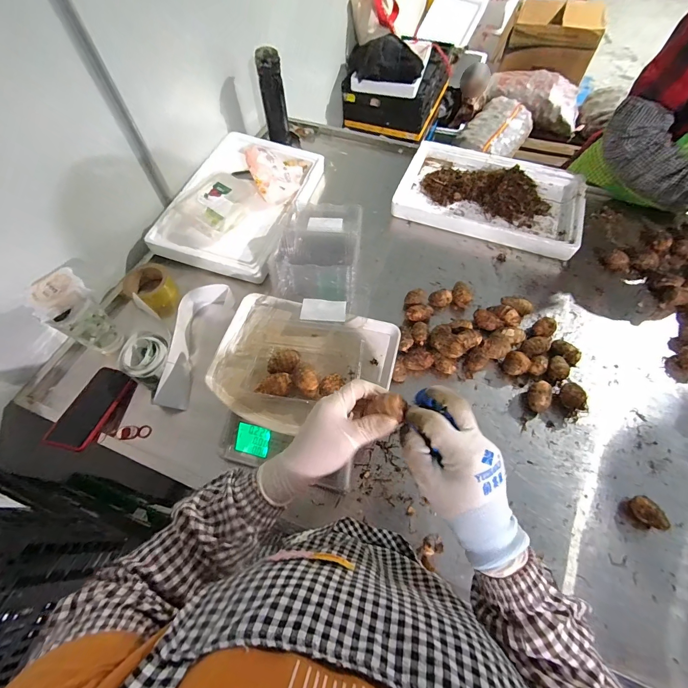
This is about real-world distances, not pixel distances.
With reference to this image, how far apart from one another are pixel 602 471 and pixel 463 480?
49.7cm

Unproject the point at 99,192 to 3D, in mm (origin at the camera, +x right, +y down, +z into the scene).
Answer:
(-522, -324, 723)

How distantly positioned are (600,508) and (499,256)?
1.910 ft

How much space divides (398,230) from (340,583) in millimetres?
831

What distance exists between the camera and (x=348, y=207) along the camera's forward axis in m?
0.839

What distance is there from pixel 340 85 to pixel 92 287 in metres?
1.516

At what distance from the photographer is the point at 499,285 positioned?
825 millimetres

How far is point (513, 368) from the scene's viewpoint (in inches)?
27.13

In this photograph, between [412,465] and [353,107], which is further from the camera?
[353,107]

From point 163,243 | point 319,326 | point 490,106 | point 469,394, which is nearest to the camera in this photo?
point 319,326

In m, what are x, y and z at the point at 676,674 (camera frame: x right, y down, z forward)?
(0.472, 0.470, 0.482)

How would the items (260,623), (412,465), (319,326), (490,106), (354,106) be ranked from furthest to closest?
(490,106), (354,106), (319,326), (412,465), (260,623)

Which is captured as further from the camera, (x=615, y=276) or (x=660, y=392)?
(x=615, y=276)

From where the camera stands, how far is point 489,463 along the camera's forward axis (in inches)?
11.71

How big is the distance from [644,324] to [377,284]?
637 mm

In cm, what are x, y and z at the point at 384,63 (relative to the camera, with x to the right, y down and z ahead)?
(18.3, -128.0, 154.3)

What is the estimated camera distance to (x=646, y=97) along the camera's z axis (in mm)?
750

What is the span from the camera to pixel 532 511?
1.945ft

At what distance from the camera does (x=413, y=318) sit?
2.428 ft

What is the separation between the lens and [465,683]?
20.4 cm

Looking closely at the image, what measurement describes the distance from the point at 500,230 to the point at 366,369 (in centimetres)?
57.4

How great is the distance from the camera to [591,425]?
25.84 inches

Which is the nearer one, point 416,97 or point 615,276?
point 615,276
